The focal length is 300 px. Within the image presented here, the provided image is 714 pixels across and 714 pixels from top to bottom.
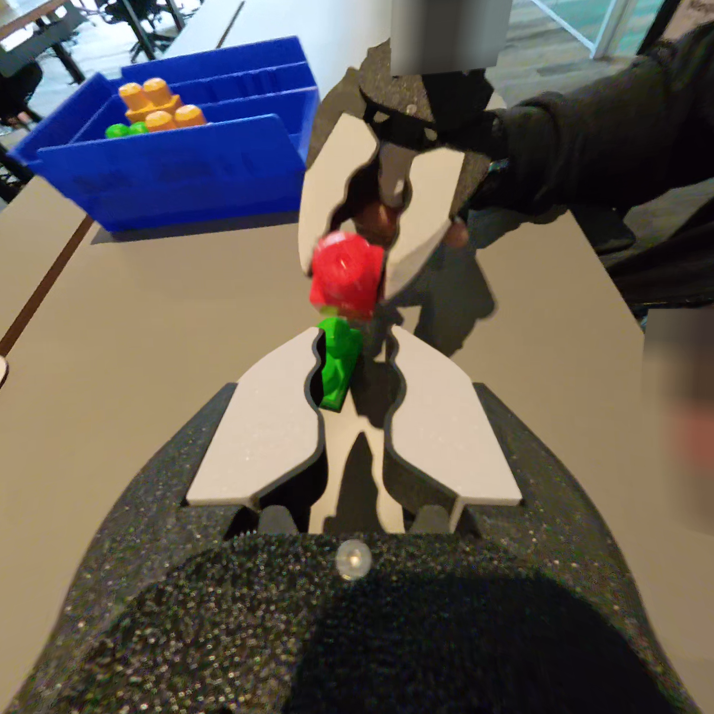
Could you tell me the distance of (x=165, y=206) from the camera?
14.05 inches

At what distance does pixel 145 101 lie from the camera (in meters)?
0.376

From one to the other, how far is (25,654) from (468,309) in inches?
14.85

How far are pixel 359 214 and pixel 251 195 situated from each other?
0.652 feet

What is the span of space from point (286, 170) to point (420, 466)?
0.345 metres

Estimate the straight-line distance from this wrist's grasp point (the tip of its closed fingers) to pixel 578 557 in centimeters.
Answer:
10.8

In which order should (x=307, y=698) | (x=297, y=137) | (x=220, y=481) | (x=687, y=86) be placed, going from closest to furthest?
(x=307, y=698) < (x=220, y=481) < (x=687, y=86) < (x=297, y=137)

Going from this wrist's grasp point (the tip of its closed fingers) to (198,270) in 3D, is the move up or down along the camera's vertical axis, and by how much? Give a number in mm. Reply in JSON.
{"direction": "up", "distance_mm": 86}

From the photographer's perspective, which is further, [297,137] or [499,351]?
[297,137]

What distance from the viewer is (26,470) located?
237mm

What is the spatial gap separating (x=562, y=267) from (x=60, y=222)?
628 mm

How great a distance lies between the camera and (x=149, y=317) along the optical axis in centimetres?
30.7

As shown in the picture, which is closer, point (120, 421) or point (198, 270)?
point (120, 421)

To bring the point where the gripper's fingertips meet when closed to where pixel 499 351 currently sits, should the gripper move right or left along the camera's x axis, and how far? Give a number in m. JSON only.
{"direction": "right", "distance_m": 0.114}

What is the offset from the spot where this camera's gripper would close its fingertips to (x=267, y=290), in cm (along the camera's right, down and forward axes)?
(-9.1, -5.8, 16.2)

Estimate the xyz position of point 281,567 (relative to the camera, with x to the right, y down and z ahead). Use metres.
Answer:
(-0.012, 0.034, 0.049)

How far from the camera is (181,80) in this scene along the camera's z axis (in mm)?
408

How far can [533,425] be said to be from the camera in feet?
0.685

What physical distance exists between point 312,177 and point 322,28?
96.5 centimetres

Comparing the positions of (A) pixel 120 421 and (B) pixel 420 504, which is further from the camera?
(A) pixel 120 421

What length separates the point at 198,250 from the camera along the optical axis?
35.1 cm

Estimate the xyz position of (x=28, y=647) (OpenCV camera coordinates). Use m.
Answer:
(-0.197, 0.175, 0.180)

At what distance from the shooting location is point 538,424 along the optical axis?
20.9 cm

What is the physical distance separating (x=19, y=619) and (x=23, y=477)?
98 mm

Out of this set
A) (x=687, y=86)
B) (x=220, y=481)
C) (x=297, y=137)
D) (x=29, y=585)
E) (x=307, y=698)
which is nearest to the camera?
(x=307, y=698)

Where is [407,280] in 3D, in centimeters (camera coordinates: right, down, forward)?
(2.6, -3.9, 15.5)

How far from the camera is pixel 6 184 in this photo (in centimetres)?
163.1
